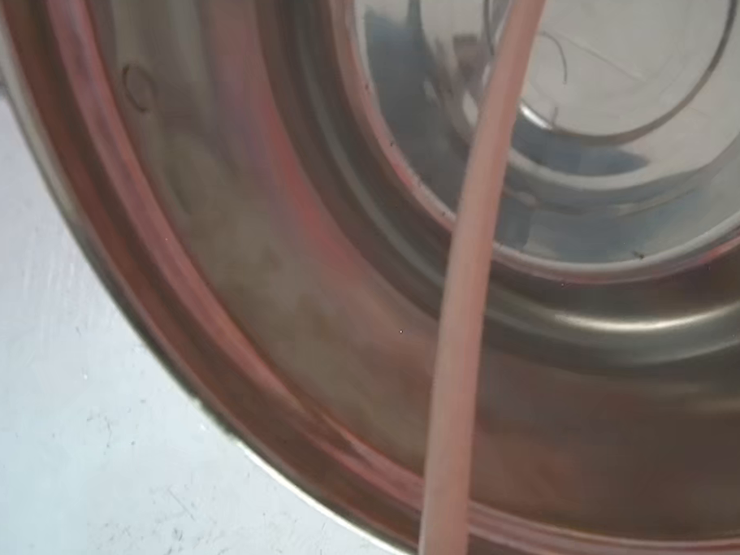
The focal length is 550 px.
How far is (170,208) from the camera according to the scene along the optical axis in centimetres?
13.1

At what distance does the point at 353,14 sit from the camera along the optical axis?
0.646 feet

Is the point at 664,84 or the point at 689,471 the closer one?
the point at 689,471

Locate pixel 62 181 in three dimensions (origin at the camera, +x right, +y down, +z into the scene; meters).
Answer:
(-0.057, -0.017, 0.115)

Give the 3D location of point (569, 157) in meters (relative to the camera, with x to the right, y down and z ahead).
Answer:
(0.077, -0.043, 0.198)

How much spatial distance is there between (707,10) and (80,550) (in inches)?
14.56

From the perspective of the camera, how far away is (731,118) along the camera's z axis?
0.182m

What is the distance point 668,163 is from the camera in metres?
0.192

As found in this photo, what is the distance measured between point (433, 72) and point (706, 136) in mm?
104

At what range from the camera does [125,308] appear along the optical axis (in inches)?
4.57

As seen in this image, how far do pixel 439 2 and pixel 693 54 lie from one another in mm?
92

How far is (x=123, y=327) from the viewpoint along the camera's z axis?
0.262m

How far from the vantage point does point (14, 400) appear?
28.5cm

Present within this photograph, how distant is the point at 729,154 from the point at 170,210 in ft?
0.618

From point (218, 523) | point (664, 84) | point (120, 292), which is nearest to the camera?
point (120, 292)

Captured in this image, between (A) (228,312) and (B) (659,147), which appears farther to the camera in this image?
(B) (659,147)

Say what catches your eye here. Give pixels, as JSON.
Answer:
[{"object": "cream-beige plastic ladle", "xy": [480, 176]}]

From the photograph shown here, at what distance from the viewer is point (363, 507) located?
4.73 inches
